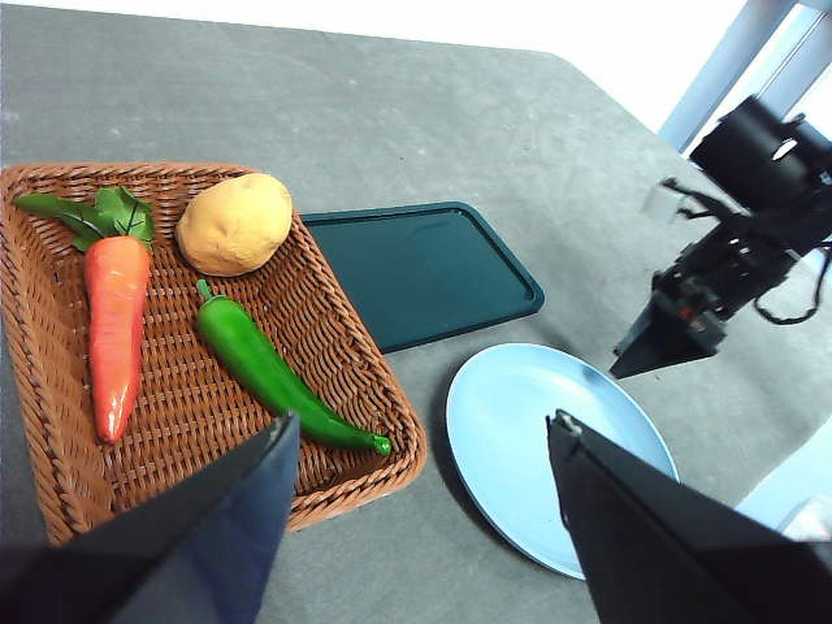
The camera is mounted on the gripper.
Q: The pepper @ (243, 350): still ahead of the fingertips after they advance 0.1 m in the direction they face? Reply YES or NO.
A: YES
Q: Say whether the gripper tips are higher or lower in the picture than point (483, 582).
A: higher
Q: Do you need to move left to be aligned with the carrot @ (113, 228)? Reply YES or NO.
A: YES
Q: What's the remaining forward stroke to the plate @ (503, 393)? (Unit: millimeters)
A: 333 mm
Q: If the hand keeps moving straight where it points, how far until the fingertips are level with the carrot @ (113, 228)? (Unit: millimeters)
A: 284 mm
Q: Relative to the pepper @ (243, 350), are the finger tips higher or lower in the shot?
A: lower
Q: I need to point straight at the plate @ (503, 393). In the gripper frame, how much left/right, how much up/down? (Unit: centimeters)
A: right: 6.4 cm / down: 16.5 cm
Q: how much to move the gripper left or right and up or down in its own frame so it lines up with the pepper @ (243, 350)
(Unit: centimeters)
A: left: 11.8 cm / down: 8.5 cm
